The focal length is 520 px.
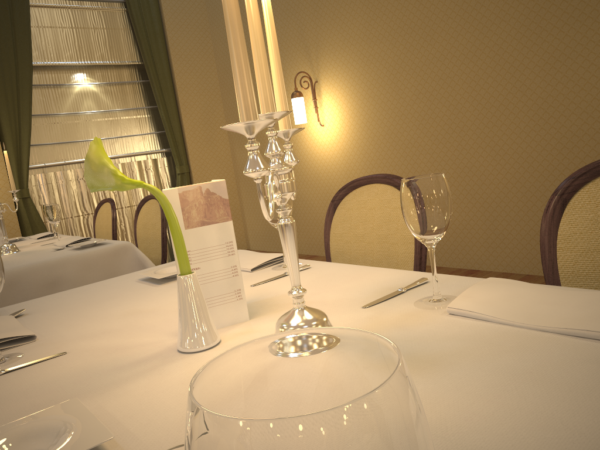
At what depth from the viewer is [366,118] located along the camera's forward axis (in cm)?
445

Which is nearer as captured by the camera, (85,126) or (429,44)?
(429,44)

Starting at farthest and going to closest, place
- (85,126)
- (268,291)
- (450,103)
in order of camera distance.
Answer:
(85,126) → (450,103) → (268,291)

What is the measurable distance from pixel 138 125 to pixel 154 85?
0.48 meters

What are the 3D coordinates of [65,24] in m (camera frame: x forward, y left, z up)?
(5.22, 2.36, 2.01)

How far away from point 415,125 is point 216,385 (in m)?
4.07

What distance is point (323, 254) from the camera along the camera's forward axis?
5283mm

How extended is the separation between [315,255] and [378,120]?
5.41 feet

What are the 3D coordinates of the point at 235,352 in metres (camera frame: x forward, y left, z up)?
(0.20, 0.03, -0.05)

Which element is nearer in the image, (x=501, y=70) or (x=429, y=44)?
(x=501, y=70)

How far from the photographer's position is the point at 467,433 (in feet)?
1.70

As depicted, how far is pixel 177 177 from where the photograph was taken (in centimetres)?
592

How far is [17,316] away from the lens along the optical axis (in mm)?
1340

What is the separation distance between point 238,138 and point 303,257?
1686mm

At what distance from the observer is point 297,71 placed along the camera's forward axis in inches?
198

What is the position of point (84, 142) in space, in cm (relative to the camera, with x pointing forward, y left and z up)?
(544, 226, 87)

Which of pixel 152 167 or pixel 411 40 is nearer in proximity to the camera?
pixel 411 40

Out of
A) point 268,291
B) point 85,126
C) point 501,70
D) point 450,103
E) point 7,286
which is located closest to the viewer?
point 268,291

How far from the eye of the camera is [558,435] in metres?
0.49

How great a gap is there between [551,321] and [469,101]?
10.5 ft

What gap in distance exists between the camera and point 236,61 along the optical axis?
60cm

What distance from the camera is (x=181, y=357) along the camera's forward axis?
0.86m

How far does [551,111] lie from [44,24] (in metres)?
4.65
